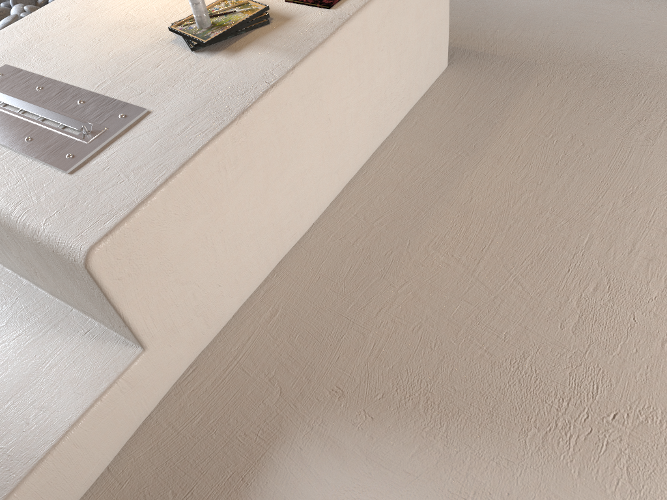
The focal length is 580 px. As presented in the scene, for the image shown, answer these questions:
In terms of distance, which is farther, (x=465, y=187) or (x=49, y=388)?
(x=465, y=187)

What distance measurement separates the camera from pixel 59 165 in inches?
60.3

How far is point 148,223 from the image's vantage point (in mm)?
1416

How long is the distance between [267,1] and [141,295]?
1166 mm

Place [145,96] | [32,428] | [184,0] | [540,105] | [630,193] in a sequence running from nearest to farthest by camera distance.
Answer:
1. [32,428]
2. [145,96]
3. [630,193]
4. [184,0]
5. [540,105]

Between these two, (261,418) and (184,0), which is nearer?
(261,418)

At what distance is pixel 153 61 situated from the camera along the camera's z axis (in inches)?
73.3

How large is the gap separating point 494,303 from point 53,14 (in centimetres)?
196

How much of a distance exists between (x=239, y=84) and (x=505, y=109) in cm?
120

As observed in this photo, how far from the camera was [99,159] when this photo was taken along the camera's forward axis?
1537 mm

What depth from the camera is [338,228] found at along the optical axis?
2052 mm

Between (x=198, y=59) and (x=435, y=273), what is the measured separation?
1016 millimetres

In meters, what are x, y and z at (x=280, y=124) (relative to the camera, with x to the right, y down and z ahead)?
(-0.16, -0.37, 1.73)

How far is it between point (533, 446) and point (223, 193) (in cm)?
105

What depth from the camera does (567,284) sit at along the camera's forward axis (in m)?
1.76

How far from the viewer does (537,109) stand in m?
2.35

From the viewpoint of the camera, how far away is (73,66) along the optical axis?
75.3 inches

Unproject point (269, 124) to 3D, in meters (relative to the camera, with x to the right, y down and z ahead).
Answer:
(-0.19, -0.36, 1.69)

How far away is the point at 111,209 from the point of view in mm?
1389

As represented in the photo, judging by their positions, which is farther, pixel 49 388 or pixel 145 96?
pixel 145 96

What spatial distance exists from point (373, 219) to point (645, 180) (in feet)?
3.11

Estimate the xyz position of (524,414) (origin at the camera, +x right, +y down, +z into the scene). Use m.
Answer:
(0.50, 0.43, 1.51)

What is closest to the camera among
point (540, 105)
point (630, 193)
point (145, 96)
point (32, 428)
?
point (32, 428)
